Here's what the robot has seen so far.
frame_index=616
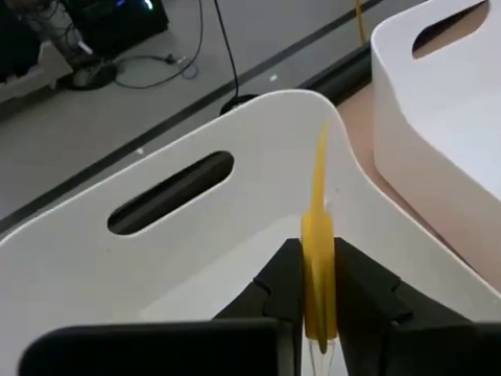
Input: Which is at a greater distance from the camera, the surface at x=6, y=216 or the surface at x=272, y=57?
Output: surface at x=272, y=57
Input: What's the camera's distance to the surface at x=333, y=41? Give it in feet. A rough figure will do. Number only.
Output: 6
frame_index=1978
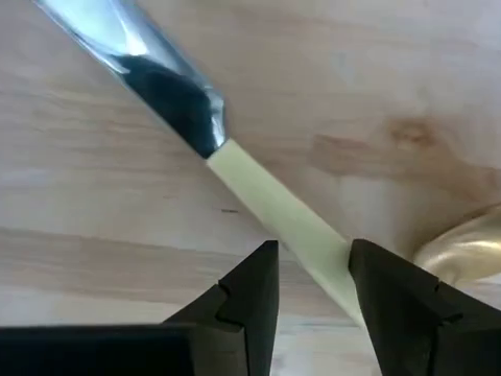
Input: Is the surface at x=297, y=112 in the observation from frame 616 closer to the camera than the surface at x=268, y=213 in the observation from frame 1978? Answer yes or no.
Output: no
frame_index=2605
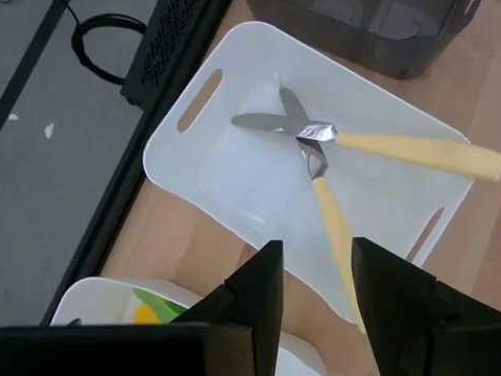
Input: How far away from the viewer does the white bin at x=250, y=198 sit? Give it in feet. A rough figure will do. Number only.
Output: 1
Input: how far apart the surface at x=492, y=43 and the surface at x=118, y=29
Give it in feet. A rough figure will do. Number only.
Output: 4
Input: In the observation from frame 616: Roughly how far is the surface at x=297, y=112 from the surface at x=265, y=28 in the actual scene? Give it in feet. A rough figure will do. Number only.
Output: 6
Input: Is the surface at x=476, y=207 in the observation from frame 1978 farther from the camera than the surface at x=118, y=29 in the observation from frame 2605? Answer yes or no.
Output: no
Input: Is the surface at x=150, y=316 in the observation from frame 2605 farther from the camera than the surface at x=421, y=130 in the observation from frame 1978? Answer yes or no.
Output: yes
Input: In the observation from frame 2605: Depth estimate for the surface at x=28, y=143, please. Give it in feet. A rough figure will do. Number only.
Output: 4
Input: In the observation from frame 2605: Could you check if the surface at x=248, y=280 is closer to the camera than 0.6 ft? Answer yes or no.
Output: yes
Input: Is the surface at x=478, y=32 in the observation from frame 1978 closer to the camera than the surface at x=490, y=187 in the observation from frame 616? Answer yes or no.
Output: yes
